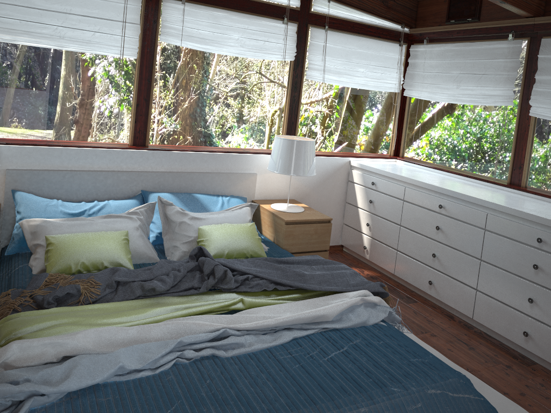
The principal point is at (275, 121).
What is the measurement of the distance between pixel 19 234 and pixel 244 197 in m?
1.71

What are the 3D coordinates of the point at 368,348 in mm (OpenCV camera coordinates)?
(440, 1073, 2215)

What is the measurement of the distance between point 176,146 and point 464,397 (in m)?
2.63

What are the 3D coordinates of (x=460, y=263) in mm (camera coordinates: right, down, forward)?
(1313, 1012, 3336)

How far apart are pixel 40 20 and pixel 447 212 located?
3218mm

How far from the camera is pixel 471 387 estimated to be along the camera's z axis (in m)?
2.06

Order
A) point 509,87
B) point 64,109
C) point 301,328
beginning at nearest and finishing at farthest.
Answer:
point 301,328 < point 64,109 < point 509,87

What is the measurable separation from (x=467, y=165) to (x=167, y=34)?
9.26 ft

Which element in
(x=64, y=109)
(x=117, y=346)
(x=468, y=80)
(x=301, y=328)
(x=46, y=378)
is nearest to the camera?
(x=46, y=378)

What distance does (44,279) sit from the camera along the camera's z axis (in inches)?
94.9

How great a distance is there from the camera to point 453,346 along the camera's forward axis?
2931mm

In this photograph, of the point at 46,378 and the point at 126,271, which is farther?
the point at 126,271

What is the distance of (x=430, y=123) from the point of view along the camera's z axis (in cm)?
460

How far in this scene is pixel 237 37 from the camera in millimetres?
3955

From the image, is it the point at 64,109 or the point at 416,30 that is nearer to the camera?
the point at 64,109

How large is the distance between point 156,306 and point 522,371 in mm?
2142

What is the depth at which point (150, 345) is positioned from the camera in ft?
6.35

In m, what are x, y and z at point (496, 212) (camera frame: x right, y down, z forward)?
(1.48, 0.61, 3.13)

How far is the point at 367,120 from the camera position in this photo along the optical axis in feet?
15.6

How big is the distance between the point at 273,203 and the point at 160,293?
5.66ft

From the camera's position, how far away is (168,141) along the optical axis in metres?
3.81

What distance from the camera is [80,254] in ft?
8.64

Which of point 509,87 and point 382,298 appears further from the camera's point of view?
point 509,87
